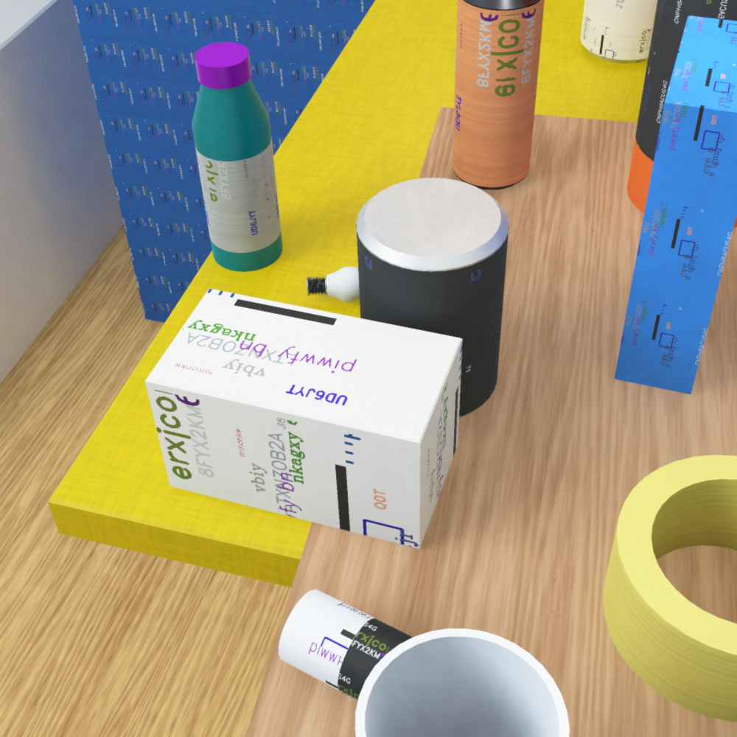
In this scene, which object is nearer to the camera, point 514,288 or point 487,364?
point 487,364

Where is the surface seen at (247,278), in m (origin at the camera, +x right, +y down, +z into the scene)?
(-0.075, -0.056, 0.658)

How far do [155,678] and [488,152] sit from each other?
98.7cm

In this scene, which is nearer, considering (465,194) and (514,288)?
(465,194)

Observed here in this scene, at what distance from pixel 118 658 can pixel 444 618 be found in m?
1.080

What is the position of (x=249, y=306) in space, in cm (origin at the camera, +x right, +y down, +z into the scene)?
(-5.8, -3.1, 52.1)

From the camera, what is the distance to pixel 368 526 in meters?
0.504

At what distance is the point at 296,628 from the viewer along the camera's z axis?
17.30 inches

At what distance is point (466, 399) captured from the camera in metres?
0.552

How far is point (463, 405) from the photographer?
55.5 cm

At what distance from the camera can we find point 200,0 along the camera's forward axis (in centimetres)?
148.1

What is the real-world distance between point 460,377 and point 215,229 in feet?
0.653

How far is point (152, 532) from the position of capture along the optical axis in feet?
1.726

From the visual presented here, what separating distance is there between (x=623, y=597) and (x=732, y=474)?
0.258 ft

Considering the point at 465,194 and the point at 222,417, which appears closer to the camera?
the point at 222,417

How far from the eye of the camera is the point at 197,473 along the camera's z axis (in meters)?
0.521

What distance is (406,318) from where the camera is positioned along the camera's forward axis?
51.2 centimetres

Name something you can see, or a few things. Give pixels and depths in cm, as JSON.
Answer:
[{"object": "can", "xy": [438, 270], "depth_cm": 48.9}]
